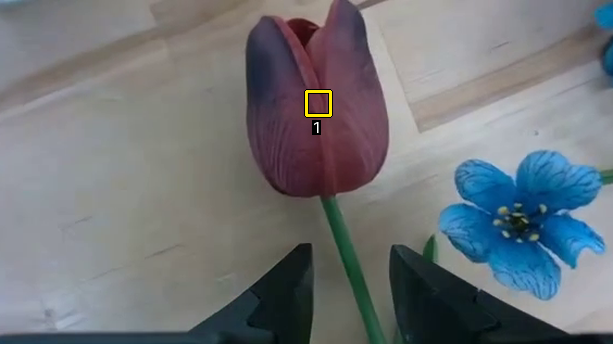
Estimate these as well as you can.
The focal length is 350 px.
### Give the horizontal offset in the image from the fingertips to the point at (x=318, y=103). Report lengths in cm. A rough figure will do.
1 cm left.

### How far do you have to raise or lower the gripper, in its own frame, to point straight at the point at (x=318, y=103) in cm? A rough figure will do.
5 cm up.

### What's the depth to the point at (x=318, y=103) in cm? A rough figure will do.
Approx. 8 cm.

